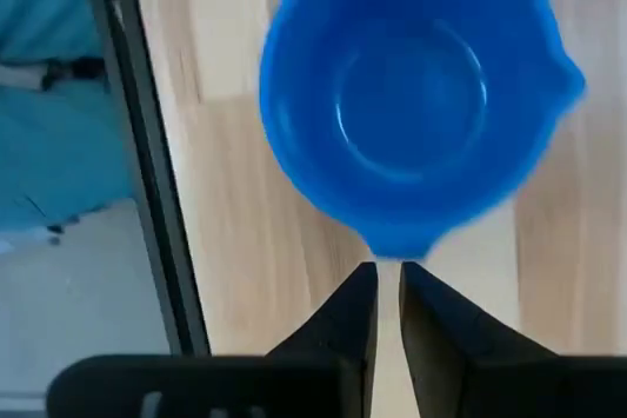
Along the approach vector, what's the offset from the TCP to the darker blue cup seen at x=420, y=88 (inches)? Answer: 1.9
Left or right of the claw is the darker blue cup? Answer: right
